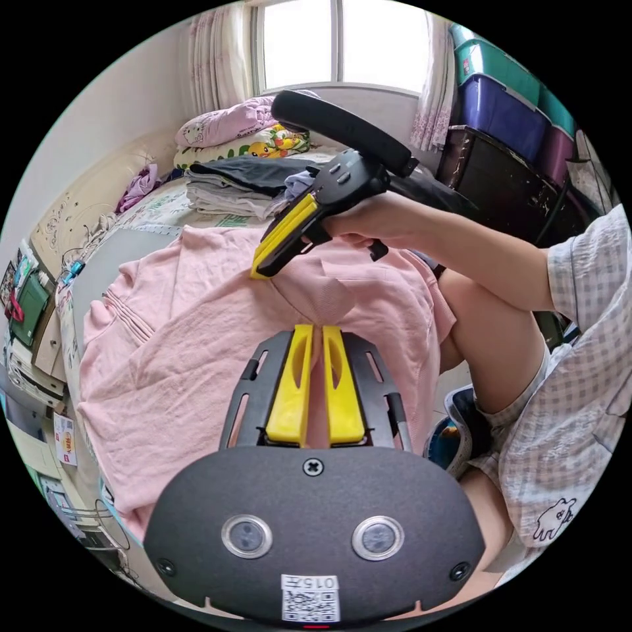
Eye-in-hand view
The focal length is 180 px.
- does the spot at pixel (208, 233) sit further than 0.2 m away from the lens
1) No 2) Yes
- 2) Yes
- At what distance from the camera does the spot at pixel (165, 334) appear?
1) 0.23 m 2) 0.35 m
- 1) 0.23 m
- Could you work out the distance between the spot at pixel (392, 311) and the spot at pixel (417, 267)?
1) 0.26 m 2) 0.13 m
- 2) 0.13 m
- How far back from the lens is the spot at pixel (216, 379)?
1) 0.20 m 2) 0.35 m
- 1) 0.20 m
- checking depth order, the spot at pixel (237, 237) or the spot at pixel (417, 267) nearer the camera?
1) the spot at pixel (417, 267) 2) the spot at pixel (237, 237)
- 1) the spot at pixel (417, 267)
- depth of the spot at pixel (182, 396)
1) 0.09 m 2) 0.18 m
- 2) 0.18 m
- Tell me how far into the scene the spot at pixel (392, 311) sits, measured from the camera.
1) 0.48 m 2) 0.14 m 3) 0.26 m 4) 0.91 m
- 3) 0.26 m
